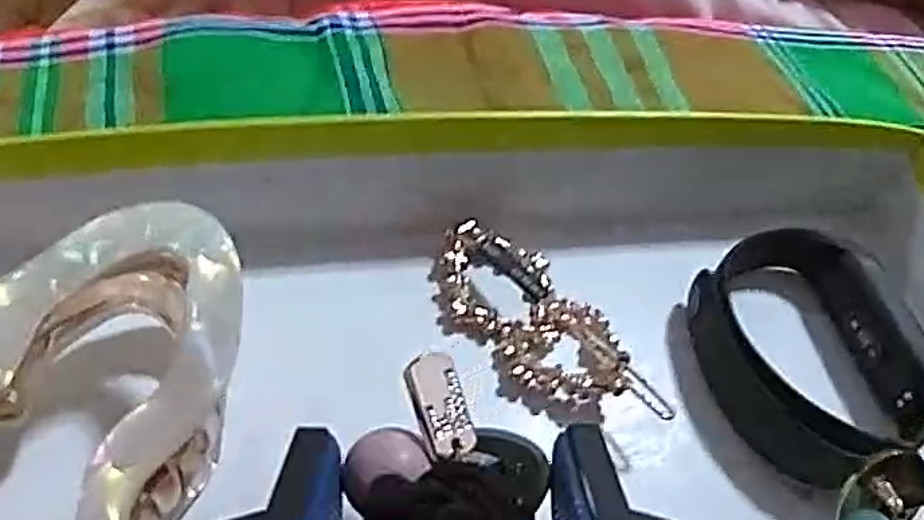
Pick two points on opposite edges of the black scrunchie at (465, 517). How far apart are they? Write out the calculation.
Real size ≈ 2.3 cm
Edge pixels: (374, 481), (534, 516)
Size in pixels = sqrt((534 - 374)^2 + (516 - 481)^2) = 164 px
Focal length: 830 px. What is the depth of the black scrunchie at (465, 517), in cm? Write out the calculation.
Depth = focal length * real size / size in pixels = 830 * 2.3 / 164 = 11.6 cm
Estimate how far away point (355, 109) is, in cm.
20.1
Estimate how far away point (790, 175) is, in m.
0.19
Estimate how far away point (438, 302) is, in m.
0.17
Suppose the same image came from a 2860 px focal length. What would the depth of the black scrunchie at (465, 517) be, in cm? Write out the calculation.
Depth = focal length * real size / size in pixels = 2860 * 2.3 / 164 = 40.1 cm
